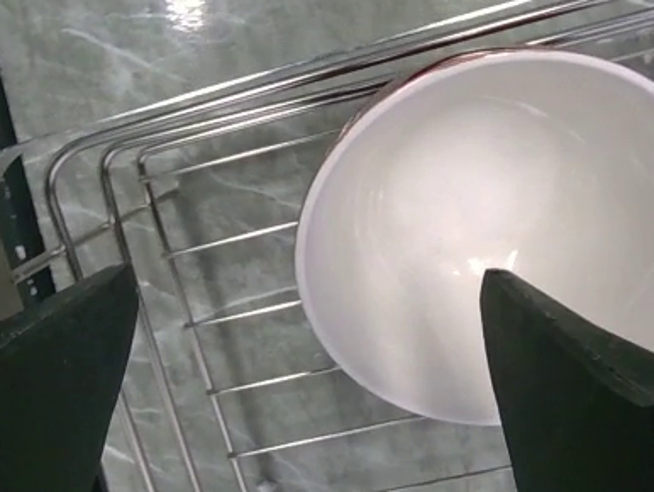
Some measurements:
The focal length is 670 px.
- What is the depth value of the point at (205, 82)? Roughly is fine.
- 26cm.
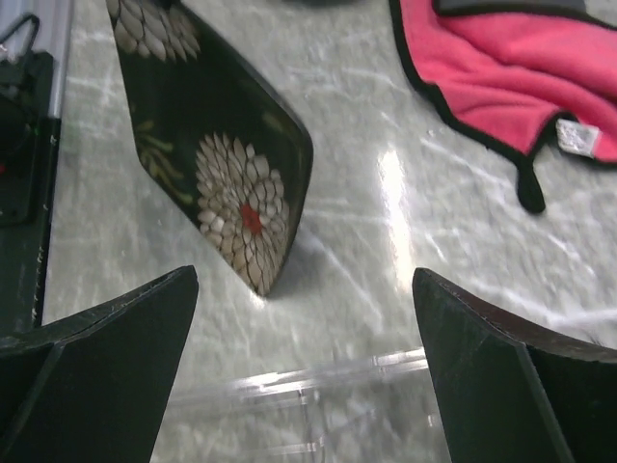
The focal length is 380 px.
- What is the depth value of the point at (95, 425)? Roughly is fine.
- 8cm.
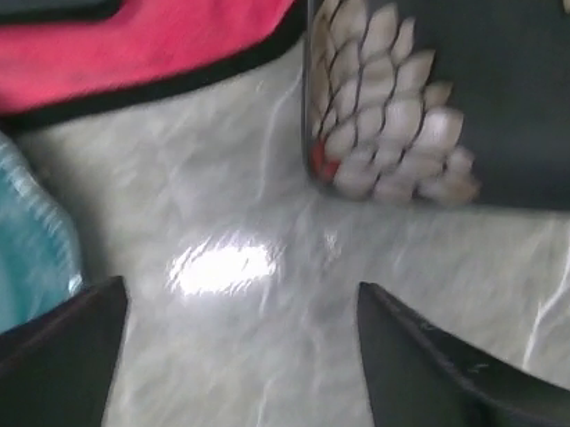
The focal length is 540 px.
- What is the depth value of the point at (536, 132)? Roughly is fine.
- 23cm.
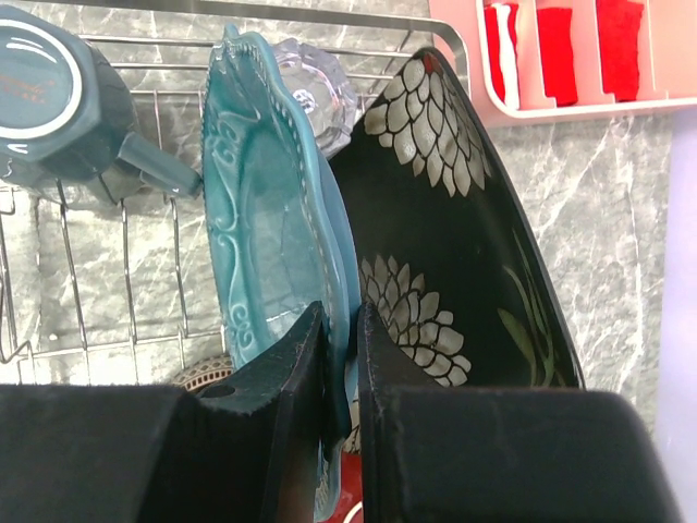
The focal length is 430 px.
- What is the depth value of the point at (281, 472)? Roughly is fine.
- 6cm.
